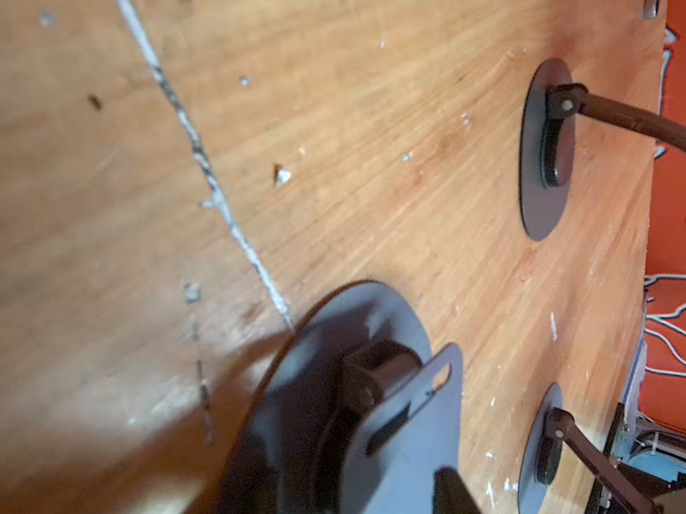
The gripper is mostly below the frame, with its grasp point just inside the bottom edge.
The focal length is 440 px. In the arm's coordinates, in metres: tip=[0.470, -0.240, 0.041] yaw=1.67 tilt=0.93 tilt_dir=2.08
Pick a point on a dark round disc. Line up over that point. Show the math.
Dark round disc: pixel (542, 199)
Going straight down, the gripper lands at: (344, 483)
Error right in the picture ≈ 0.165 m
Error up in the picture ≈ 0.050 m
Picture right, in the arm's axes = (cos(yaw), sin(yaw)) = (cos(1.67), sin(1.67)) = (-0.099, 0.995)
Picture up, in the arm's axes = (-sin(yaw), cos(yaw)) = (-0.995, -0.099)
Move = error right × picture right + error up × picture up = 0.165 × (-0.099, 0.995) + 0.050 × (-0.995, -0.099) = (-0.066, 0.159) m
Goal = tip + move = (0.470, -0.240) + (-0.066, 0.159) = (0.404, -0.081) m
Distance to move = √((-0.066)² + 0.159²) = 0.172 m
Lined up already (within 0.02 m)? 0.172 ≥ 0.02, so no
